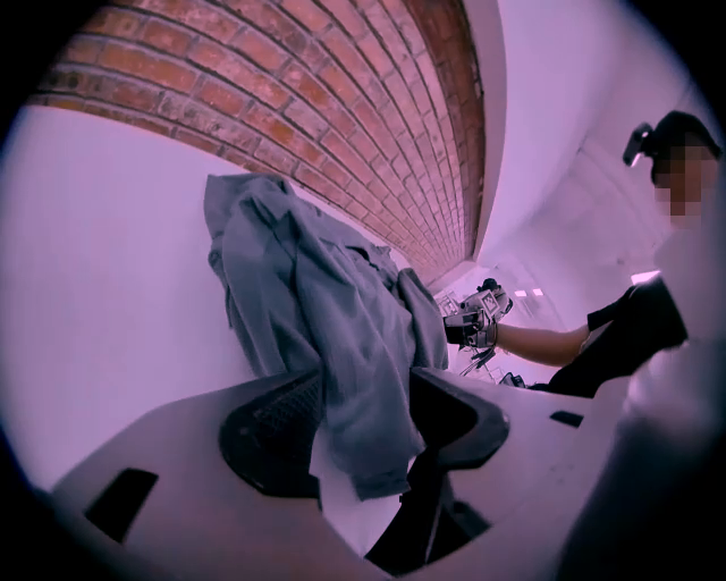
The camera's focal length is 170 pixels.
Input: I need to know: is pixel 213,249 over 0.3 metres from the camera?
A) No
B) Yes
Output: A)
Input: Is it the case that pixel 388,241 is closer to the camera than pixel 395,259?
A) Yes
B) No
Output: B)
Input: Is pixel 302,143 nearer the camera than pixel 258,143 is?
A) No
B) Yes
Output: A)
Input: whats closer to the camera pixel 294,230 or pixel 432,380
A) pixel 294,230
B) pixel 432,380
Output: B)
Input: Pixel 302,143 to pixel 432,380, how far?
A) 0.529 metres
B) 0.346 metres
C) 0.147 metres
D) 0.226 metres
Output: A)
